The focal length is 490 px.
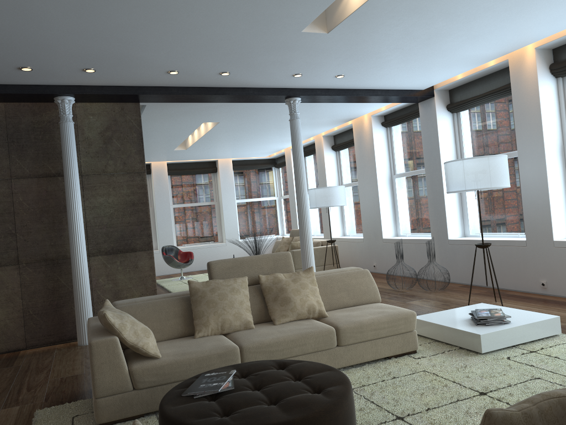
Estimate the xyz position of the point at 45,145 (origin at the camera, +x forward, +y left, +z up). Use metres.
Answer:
(5.89, 2.86, 0.80)

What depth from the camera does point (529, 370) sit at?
137 inches

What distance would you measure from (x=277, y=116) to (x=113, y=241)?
3711 millimetres

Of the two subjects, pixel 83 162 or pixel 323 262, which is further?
pixel 323 262

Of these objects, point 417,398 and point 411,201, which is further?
point 411,201

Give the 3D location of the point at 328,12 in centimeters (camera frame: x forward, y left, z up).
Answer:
(471, -44, 192)

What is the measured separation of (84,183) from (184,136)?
3789 millimetres

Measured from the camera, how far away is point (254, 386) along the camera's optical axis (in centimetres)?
274

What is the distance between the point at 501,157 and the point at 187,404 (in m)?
4.42

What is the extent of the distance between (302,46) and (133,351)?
3.36 metres

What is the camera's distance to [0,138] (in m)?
5.71

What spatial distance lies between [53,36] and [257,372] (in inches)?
131

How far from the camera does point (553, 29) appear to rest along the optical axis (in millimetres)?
5269

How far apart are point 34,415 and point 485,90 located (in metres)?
6.65

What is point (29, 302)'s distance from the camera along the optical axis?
5757 millimetres

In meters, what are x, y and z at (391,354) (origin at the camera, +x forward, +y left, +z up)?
(4.02, -0.89, -1.17)

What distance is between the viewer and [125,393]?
3.24 meters

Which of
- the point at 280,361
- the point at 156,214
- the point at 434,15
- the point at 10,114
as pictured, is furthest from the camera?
the point at 156,214

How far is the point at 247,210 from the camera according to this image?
14.3 metres

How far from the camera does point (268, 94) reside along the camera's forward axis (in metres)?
6.54

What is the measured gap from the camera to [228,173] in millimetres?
13768

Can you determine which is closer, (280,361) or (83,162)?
(280,361)

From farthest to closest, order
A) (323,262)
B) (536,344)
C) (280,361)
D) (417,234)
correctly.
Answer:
1. (323,262)
2. (417,234)
3. (536,344)
4. (280,361)
